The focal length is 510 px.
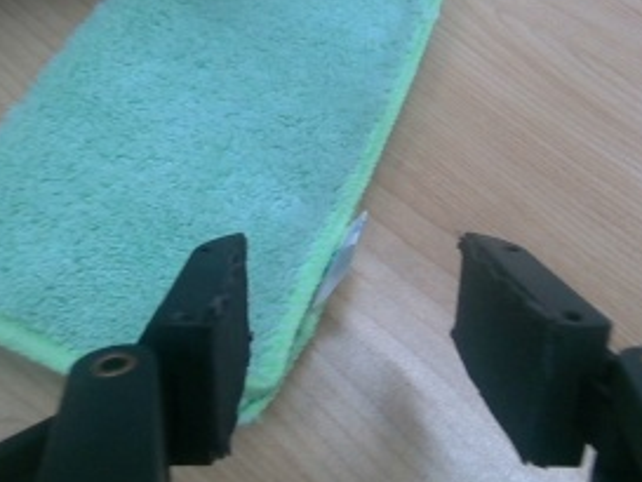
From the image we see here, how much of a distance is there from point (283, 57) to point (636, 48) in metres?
0.140

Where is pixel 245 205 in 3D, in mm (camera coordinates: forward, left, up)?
(164, 24, 11)

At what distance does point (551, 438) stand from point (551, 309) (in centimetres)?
1.9

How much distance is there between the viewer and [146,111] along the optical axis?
0.589 feet

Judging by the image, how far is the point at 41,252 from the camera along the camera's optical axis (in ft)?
0.491

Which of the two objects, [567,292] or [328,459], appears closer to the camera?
[567,292]

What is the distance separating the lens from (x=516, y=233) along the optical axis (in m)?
0.165

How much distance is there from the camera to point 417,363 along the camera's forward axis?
0.478ft

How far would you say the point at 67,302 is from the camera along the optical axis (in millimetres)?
143

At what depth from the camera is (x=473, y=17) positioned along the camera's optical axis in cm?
21.4

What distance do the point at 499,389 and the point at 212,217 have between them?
0.342 feet

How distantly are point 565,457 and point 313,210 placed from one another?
0.104 meters

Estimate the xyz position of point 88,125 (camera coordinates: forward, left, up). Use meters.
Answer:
(0.175, 0.081, 0.040)

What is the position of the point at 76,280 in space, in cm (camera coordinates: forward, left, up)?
(14.7, 7.1, -1.2)

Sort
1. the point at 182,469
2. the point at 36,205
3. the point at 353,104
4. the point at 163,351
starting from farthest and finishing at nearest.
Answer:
the point at 353,104 → the point at 36,205 → the point at 182,469 → the point at 163,351

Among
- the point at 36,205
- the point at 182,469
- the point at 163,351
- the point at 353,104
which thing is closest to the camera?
the point at 163,351

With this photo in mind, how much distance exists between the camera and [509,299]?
82 millimetres

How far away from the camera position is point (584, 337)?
0.071m

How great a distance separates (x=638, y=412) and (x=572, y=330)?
1.3 centimetres

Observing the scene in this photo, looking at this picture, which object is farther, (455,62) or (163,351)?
(455,62)

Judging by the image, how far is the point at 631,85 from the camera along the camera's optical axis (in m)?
0.195

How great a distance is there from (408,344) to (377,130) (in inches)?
2.93
